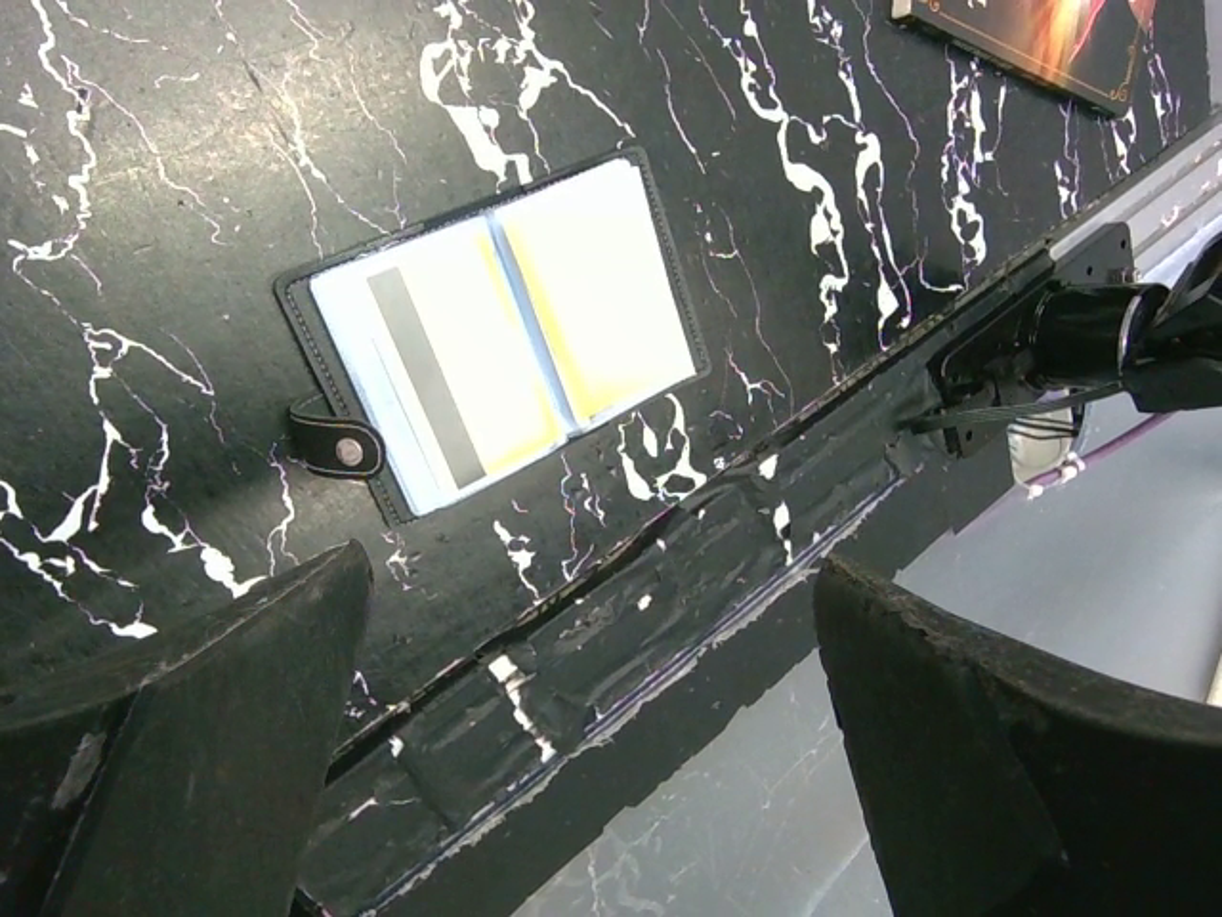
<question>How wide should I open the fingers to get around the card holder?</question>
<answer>99 millimeters</answer>
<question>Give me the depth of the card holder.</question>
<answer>284 millimeters</answer>
